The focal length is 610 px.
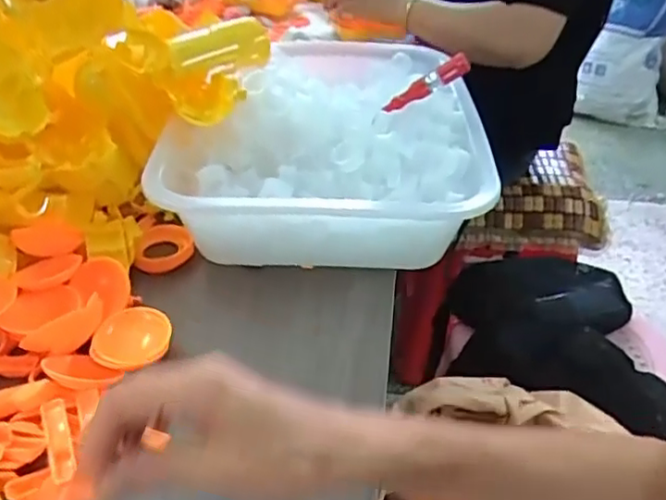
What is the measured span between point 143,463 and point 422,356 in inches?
40.71

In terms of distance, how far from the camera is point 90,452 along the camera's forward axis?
284mm

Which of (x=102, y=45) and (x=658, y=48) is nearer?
(x=102, y=45)

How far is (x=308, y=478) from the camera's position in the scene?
0.916ft

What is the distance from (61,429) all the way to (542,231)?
87.3cm

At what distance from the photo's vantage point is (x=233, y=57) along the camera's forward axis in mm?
612

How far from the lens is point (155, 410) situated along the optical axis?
28.5 cm

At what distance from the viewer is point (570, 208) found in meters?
1.08

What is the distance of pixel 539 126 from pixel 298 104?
0.53m

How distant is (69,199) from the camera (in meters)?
0.54

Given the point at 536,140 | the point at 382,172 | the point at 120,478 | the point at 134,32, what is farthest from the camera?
the point at 536,140

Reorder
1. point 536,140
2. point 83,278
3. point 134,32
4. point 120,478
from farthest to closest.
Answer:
point 536,140
point 134,32
point 83,278
point 120,478

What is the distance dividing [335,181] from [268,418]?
1.005ft

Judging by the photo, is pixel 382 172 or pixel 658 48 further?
pixel 658 48

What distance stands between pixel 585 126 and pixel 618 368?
4.717 ft

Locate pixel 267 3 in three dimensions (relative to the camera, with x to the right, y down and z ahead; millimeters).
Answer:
(-133, -503, 1251)

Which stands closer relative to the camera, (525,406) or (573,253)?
(525,406)

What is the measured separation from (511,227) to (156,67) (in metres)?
0.70

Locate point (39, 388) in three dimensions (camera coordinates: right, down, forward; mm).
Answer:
(-199, 94, 415)

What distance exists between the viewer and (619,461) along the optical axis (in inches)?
12.93

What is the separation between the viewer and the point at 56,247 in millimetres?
510

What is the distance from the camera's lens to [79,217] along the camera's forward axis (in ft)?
1.80

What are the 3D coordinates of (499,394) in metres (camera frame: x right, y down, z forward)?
(0.180, 0.157, 0.664)
